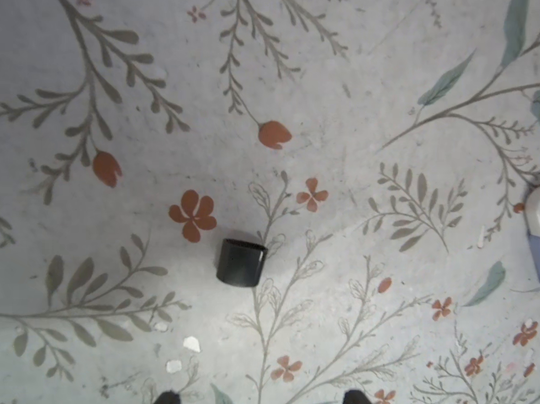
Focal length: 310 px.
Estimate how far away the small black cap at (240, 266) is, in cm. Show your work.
True span ≈ 1.7 cm
Edges: (236, 286), (246, 240)
Span in pixels = sqrt((246 - 236)^2 + (286 - 240)^2) = 47 px
Distance = focal length * true span / span in pixels = 310 * 1.7 / 47 = 11.2 cm
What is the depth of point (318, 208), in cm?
12.7
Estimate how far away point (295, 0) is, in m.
0.103
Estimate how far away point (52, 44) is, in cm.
9.1
